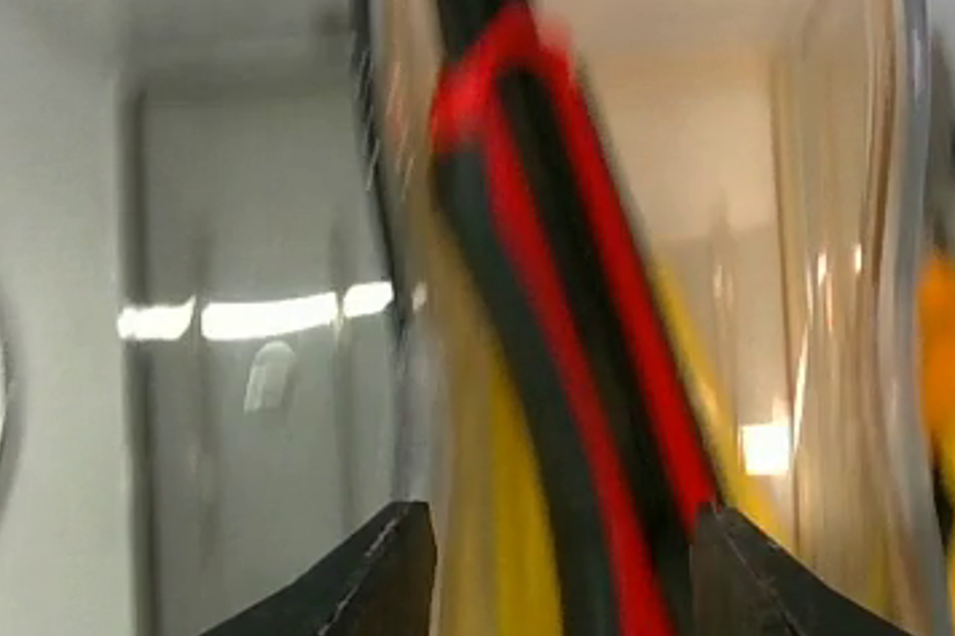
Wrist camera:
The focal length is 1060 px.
Input: Should the gripper move right or left so that it ends up farther from the amber bin @ (808,143)?
Output: left
Input: So in this shot, is the smoky grey bin @ (138,277) right or left of the amber bin @ (808,143)?
Output: left
Input: Answer right or left: where is the red-black utility knife @ (567,358) relative to the smoky grey bin @ (138,277) in the photo?
Output: right
Input: The amber bin @ (808,143) remains still. In the picture, must the red-black utility knife @ (567,358) travel down or up to get to it?
Output: up
